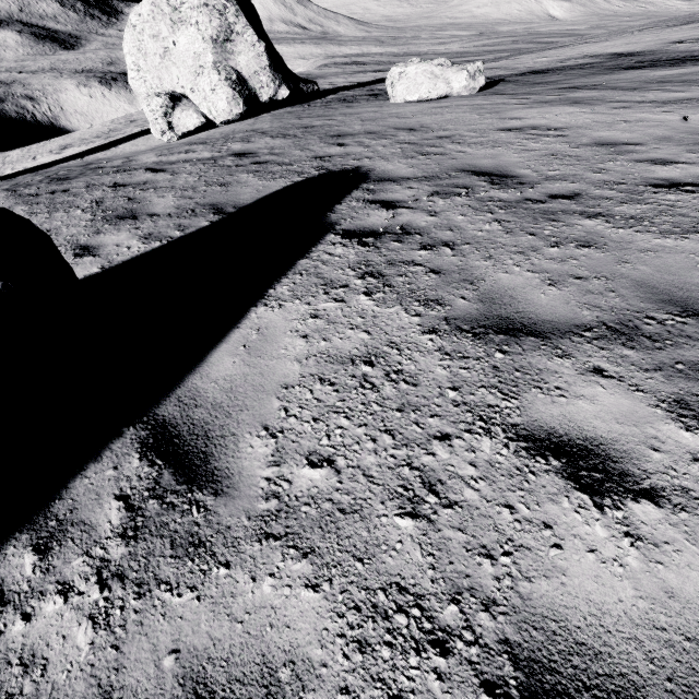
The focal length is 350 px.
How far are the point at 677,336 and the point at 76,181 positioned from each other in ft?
34.0

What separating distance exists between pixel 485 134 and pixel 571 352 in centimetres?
691

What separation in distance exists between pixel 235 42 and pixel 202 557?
764 inches

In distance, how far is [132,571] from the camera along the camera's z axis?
173 cm

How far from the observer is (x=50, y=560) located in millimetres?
1799

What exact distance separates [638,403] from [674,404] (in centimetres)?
20

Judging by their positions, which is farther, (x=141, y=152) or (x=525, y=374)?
(x=141, y=152)

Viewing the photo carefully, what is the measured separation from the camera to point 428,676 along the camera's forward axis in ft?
4.44

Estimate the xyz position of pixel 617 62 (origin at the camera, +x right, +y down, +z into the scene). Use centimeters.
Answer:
(1066, -1139, 1389)

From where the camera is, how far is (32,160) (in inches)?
1246

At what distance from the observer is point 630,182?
186 inches

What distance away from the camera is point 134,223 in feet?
17.3

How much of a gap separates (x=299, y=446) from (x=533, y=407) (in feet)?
4.82

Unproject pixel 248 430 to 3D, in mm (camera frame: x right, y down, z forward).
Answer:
(-656, 528, 2270)

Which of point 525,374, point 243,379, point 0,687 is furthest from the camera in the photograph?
point 243,379

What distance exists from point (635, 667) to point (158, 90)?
2055cm

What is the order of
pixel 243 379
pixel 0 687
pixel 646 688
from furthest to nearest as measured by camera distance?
pixel 243 379, pixel 0 687, pixel 646 688

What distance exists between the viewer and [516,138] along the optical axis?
7.02 meters

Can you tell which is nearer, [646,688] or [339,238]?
[646,688]

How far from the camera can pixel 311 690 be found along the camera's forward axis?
136 centimetres

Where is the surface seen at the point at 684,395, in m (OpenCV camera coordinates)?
(2.04, 0.28, 2.13)

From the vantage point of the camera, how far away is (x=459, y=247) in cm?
379

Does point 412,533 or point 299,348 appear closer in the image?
point 412,533
